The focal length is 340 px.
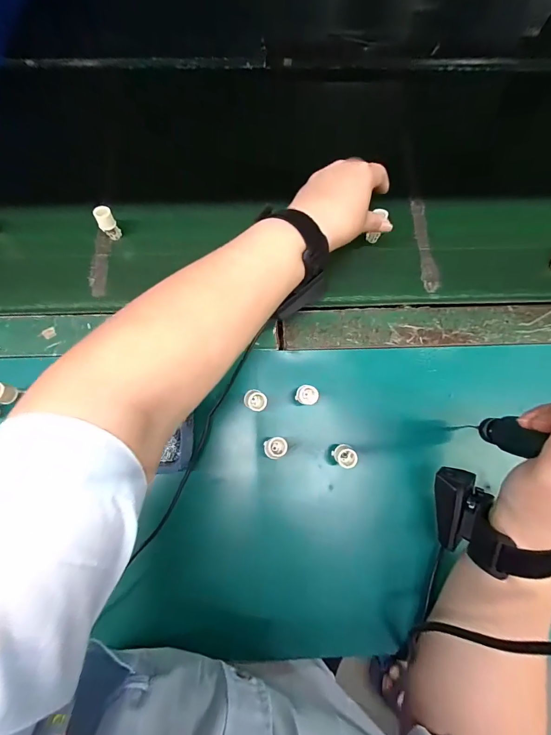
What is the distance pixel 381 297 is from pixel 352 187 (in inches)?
5.62

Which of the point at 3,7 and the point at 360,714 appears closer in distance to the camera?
the point at 360,714

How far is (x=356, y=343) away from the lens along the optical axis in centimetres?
39.6

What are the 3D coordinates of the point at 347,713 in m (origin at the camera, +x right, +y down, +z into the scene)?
(0.059, 0.282, 0.276)

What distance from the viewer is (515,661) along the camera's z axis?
0.887 ft

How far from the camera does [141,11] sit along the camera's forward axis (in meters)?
0.621

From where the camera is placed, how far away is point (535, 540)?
23.5 centimetres

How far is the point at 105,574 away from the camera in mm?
169

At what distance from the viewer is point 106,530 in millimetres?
165

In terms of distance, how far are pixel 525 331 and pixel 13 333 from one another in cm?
59.8

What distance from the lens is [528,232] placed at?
0.463m

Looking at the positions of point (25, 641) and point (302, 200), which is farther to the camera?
point (302, 200)

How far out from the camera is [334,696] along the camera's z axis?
0.290 metres

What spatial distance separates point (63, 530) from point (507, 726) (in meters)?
0.368

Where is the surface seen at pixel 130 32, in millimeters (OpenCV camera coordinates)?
(-265, -613, 620)

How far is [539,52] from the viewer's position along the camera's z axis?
540 millimetres

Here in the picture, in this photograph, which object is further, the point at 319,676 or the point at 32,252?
the point at 32,252

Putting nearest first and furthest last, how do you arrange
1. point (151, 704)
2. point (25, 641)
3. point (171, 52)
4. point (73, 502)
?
point (25, 641) → point (73, 502) → point (151, 704) → point (171, 52)

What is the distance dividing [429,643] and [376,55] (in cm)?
76.5

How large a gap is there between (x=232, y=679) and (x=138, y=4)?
97.8 cm

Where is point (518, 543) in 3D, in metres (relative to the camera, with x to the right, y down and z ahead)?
(0.174, 0.126, 0.243)

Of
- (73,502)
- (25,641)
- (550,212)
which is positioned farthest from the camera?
(550,212)

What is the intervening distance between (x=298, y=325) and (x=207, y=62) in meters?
0.453
